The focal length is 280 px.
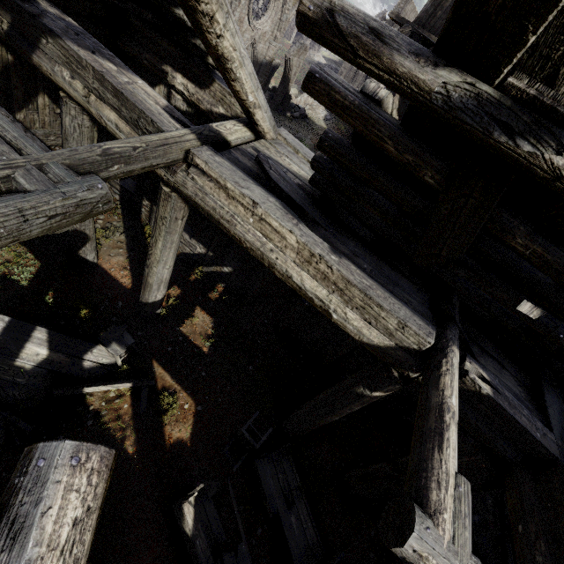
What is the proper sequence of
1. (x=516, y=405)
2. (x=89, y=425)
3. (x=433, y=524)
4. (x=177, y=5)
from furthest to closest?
1. (x=89, y=425)
2. (x=177, y=5)
3. (x=516, y=405)
4. (x=433, y=524)

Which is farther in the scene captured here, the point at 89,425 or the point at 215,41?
the point at 89,425

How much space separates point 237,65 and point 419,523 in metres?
5.03

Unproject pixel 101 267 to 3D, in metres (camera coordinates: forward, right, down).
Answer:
(8.35, -5.34, -0.43)

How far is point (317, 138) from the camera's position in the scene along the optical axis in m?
21.8

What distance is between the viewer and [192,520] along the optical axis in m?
5.13

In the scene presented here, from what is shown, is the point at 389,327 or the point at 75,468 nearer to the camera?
the point at 75,468

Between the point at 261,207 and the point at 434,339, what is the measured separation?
3.14 meters

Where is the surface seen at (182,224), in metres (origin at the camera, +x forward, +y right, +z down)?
(5.29, -1.86, -1.08)

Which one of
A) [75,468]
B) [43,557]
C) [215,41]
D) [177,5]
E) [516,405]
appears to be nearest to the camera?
[43,557]

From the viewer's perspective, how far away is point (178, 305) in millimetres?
8453

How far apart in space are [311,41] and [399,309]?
54.3 meters

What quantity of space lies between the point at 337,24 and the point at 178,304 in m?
7.93

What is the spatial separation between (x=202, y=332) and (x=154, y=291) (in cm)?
207

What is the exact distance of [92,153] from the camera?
3102mm

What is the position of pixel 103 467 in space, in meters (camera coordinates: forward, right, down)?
(1.50, -0.95, 0.98)

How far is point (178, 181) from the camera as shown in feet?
14.2

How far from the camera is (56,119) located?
6.99 meters

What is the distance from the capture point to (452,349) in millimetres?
3875

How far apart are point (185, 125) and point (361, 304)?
3841mm

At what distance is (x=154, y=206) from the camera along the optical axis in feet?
29.9

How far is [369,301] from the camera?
3855 mm

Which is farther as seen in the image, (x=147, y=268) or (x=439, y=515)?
(x=147, y=268)
